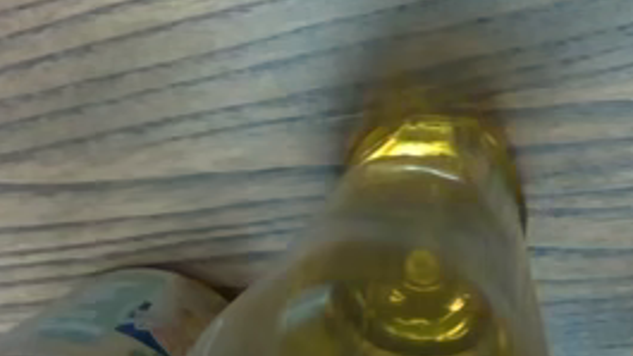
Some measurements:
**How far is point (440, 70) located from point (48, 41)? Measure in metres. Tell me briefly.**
The distance of point (440, 70) from point (48, 41) is about 0.10m.

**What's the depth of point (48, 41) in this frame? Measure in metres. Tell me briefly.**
From the lens, point (48, 41) is about 0.20m away.

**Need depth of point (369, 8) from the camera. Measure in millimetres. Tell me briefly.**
From where the picture was taken, point (369, 8) is about 186mm away.

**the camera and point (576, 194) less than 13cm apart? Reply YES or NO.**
NO.

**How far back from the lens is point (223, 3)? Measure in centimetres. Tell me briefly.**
Point (223, 3) is at a depth of 19cm.

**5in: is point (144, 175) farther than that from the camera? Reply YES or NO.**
YES.

